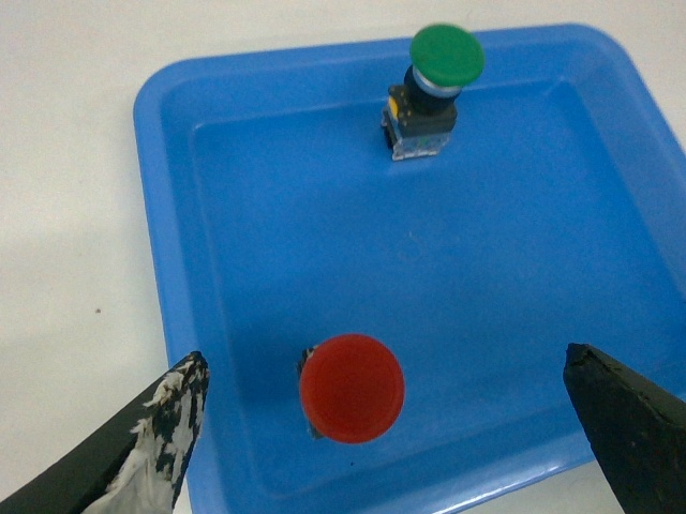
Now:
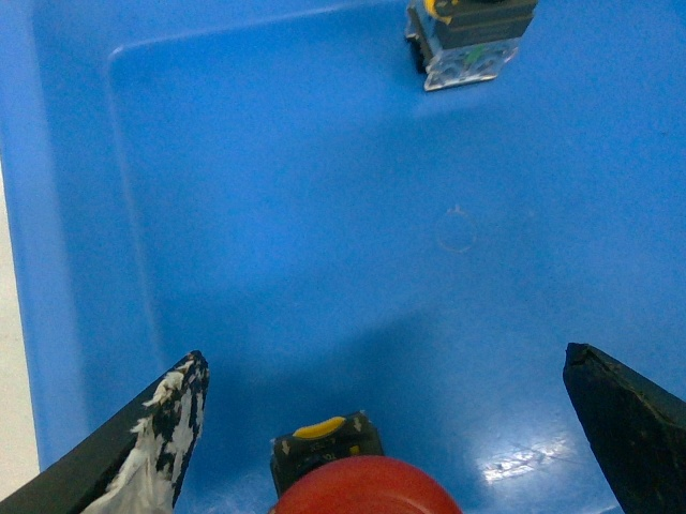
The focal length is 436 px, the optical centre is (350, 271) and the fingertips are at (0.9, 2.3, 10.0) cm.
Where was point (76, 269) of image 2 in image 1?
[186, 263]
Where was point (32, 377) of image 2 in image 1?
[168, 346]
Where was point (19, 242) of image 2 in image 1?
[156, 246]
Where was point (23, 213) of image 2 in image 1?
[157, 227]
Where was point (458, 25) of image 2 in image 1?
[411, 125]
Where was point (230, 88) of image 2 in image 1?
[268, 154]
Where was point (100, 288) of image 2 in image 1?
[196, 277]
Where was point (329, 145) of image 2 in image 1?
[330, 192]
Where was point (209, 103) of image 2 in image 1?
[254, 162]
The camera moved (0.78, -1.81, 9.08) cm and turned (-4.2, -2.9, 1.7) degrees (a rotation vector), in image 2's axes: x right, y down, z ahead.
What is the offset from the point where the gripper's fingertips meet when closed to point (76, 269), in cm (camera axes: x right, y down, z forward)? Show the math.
Same point in image 1: (186, 263)
Lens distortion: small
With the camera's turn undone = (186, 263) rotated by (4.2, 2.9, -1.7) degrees = (210, 236)
Shift in x = 210 − 76 = 134 px
Pixels from centre = 210 − 350 = -140 px
Depth = (focal length × move right − pixels from centre × move ahead) / shift = (436 × 0.78 − (-140) × 9.08) / 134 = (340.08 − (-1271.2)) / 134 = 1611.28 / 134 = 12.0 cm
Right of the camera = (x − centre x) × depth / focal length = (76 − 350) × 12.0 / 436 = -7.5 cm
Down from the camera = (y − centre y) × depth / focal length = (269 − 271) × 12.0 / 436 = -0.1 cm
Offset = (right, down, depth) − fingertips = (-7.5, -0.1, 12.0) − (0.9, 2.3, 10.0) = (-8.4, -2.4, 2.0) cm
Is that point where the fingertips would close? no
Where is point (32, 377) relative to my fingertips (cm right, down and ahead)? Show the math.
Same point in image 1: (168, 346)
Lens distortion: small
With the camera's turn undone = (168, 346) rotated by (4.2, 2.9, -1.7) degrees = (197, 317)
Shift in x = 197 − 32 = 165 px
Pixels from centre = 197 − 350 = -153 px
Depth = (focal length × move right − pixels from centre × move ahead) / shift = (436 × 0.78 − (-153) × 9.08) / 165 = (340.08 − (-1389.24)) / 165 = 1729.32 / 165 = 10.5 cm
Right of the camera = (x − centre x) × depth / focal length = (32 − 350) × 10.5 / 436 = -7.7 cm
Down from the camera = (y − centre y) × depth / focal length = (377 − 271) × 10.5 / 436 = 2.6 cm
Offset = (right, down, depth) − fingertips = (-7.7, 2.6, 10.5) − (0.9, 2.3, 10.0) = (-8.6, 0.3, 0.5) cm
Is that point where the fingertips would close? no
